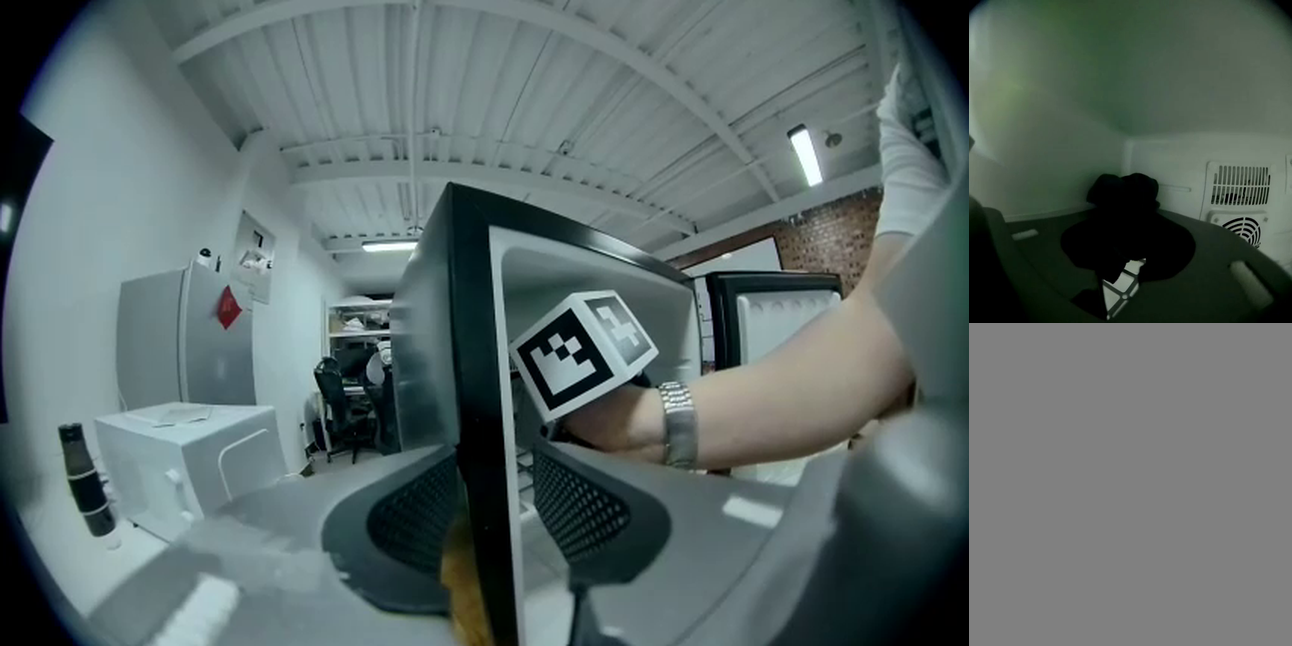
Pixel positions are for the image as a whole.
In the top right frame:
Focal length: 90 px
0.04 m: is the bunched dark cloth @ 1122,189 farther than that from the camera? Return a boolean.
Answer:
true
